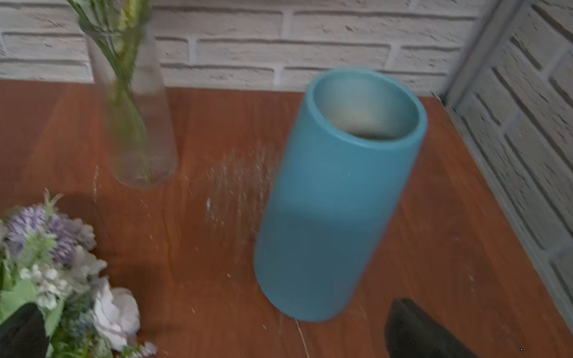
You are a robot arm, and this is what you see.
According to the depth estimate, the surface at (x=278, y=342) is 35 centimeters from the camera.
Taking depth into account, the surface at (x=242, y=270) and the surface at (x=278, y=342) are 7 centimeters apart.
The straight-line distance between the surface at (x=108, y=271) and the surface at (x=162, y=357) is 10 centimeters.
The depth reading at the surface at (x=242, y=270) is 38 centimeters.
